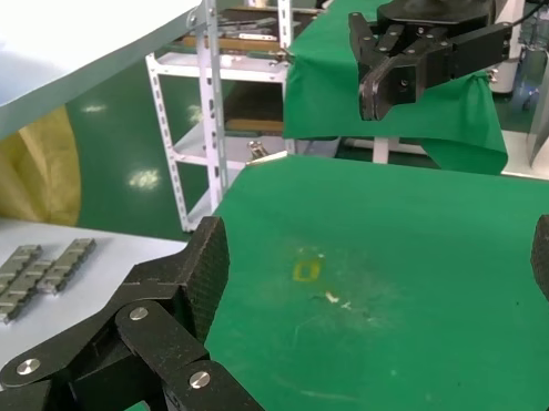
ok so the spot at x=545, y=119 and the spot at x=392, y=188, which one is further away from the camera in this shot -> The spot at x=545, y=119.
ok so the spot at x=323, y=48 and the spot at x=546, y=116, which one is further away from the camera in this shot -> The spot at x=546, y=116.
ok so the spot at x=548, y=157 and the spot at x=102, y=214, which one is further away from the camera in this shot -> The spot at x=102, y=214.
Along the viewing direction, how far away is the spot at x=307, y=58? -> 1.35 meters.
